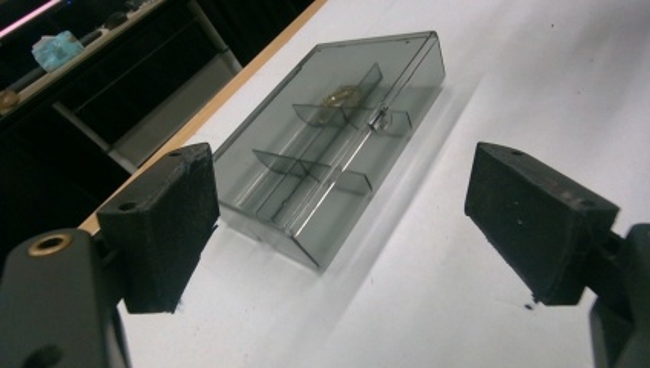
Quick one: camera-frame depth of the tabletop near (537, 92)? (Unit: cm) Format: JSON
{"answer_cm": 22.6}
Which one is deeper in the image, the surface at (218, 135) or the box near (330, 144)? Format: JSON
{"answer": "surface at (218, 135)"}
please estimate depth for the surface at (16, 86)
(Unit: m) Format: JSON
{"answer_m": 1.040}
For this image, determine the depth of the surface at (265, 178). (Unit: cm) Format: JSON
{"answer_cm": 29.3}
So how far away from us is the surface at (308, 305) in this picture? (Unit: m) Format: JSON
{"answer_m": 0.193}
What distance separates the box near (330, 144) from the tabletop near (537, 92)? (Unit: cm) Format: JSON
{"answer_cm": 15.3}
